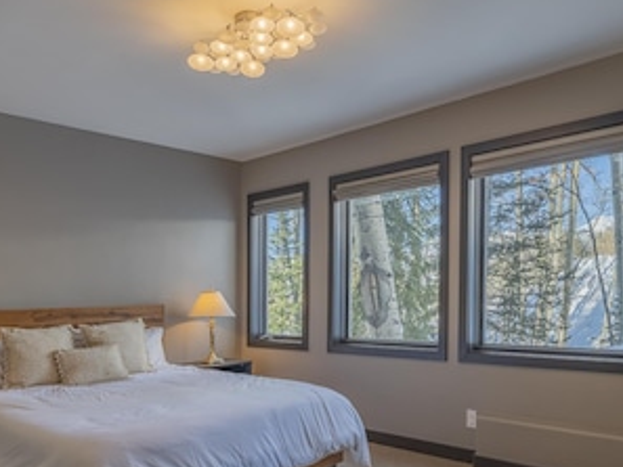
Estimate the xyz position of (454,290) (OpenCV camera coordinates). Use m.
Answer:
(1.04, 0.42, 4.09)

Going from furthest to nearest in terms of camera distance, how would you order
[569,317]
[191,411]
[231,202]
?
[231,202]
[569,317]
[191,411]

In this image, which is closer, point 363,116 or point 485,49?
point 485,49

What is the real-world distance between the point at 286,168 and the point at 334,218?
0.78 metres

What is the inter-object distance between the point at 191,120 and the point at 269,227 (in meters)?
1.45

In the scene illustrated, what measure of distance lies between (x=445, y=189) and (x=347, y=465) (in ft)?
6.90

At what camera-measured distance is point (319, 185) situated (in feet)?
16.9

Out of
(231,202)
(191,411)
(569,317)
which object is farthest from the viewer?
(231,202)

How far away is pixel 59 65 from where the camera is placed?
12.2 ft

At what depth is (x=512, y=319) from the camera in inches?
151

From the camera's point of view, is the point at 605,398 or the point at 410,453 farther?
the point at 410,453

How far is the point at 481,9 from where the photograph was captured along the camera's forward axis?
2.92 m

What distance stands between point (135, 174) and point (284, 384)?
250 cm

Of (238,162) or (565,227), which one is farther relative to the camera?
(238,162)

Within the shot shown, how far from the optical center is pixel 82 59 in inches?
143

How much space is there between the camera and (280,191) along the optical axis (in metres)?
5.51

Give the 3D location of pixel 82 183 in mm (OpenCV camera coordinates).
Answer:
(-1786, -359, 4896)

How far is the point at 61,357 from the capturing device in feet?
12.7

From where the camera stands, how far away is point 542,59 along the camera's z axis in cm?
350

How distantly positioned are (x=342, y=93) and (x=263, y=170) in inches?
71.7

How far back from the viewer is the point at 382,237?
15.8 feet

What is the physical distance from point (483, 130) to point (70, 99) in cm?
282

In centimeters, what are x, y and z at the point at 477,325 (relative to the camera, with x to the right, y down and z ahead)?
(119, 66, 400)
